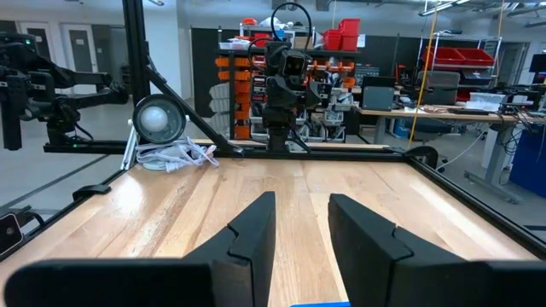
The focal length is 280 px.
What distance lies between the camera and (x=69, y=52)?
14.980ft

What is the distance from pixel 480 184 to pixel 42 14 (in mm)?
6591

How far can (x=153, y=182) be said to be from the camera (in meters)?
0.595

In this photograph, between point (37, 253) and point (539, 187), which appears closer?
point (37, 253)

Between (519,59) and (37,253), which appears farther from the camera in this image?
(519,59)

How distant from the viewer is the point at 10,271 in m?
0.330

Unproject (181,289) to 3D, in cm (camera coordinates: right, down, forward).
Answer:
(-1.2, 1.8, 3.5)

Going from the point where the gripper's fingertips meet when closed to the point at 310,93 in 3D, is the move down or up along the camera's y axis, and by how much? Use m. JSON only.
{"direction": "up", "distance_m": 0.145}

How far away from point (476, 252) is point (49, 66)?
3.153 feet

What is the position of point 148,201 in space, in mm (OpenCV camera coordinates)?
(-233, 88, 510)

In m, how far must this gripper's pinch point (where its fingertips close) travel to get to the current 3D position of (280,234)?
0.330

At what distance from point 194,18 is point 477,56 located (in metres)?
4.351

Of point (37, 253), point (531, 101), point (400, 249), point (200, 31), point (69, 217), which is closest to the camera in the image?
point (400, 249)

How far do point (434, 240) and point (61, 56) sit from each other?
19.400 ft

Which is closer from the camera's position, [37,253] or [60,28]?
[37,253]

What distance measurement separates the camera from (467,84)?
3.293 meters

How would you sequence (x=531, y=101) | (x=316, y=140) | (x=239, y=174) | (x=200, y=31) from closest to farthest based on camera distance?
(x=239, y=174)
(x=316, y=140)
(x=531, y=101)
(x=200, y=31)

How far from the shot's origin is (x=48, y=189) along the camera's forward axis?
2.459 m

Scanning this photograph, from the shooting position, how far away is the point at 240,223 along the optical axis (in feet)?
0.248

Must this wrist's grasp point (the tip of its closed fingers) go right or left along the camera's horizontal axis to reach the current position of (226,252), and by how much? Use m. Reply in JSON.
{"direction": "left", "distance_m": 0.021}

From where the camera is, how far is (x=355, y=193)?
1.889 ft

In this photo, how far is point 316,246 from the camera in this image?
1.310 ft

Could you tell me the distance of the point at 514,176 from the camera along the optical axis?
2.739 m

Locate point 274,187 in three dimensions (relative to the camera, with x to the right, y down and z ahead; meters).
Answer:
(0.001, 0.070, 0.592)

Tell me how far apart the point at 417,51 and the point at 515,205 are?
2733 mm

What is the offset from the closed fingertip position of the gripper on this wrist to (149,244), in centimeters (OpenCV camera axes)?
(-18.7, 11.0, 28.0)

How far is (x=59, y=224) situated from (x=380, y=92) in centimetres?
224.2
